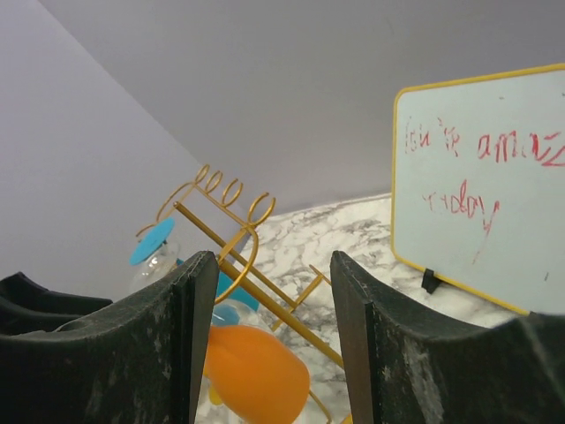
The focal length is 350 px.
Query: Distance of point x=201, y=48 relative to point x=493, y=261 (cm)?
Result: About 62.7 cm.
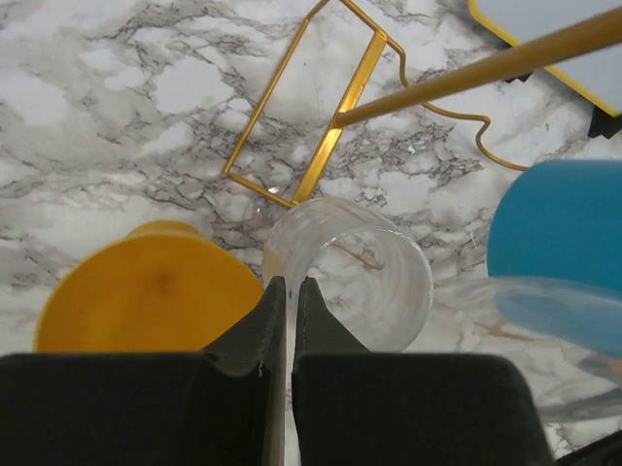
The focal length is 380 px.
Query: Distance of point x=114, y=196 relative to point x=375, y=149 (cm)?
Result: About 21.9 cm.
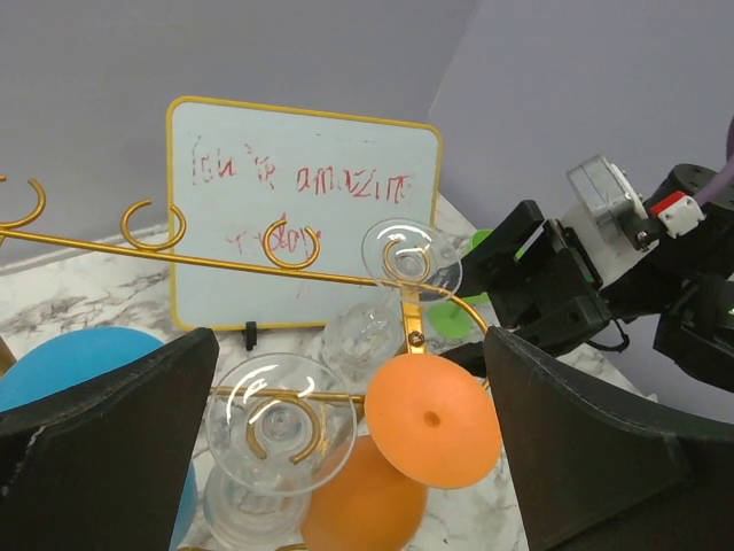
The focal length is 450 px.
Query: Distance of point x=575, y=507 relative to point x=207, y=113 (cm)?
Result: About 53.8 cm.
